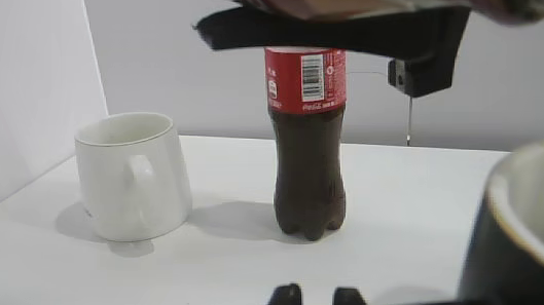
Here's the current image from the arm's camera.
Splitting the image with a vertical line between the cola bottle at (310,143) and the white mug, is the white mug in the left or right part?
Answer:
left
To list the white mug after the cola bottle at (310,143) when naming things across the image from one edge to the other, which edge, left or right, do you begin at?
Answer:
right
